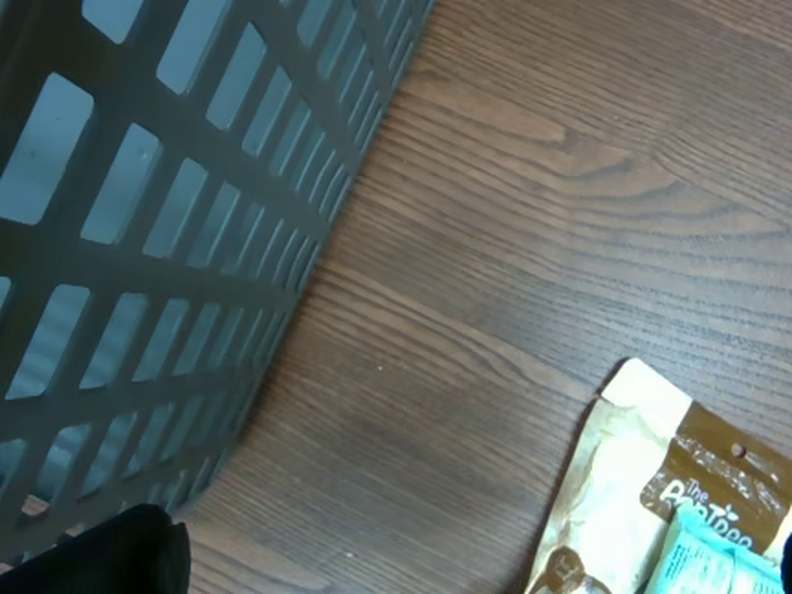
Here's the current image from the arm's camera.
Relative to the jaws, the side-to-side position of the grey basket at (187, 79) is 67 mm to the left.
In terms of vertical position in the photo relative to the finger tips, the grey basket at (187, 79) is further up.
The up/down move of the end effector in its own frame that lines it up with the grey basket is 64 mm up.
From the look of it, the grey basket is 143 mm from the camera.
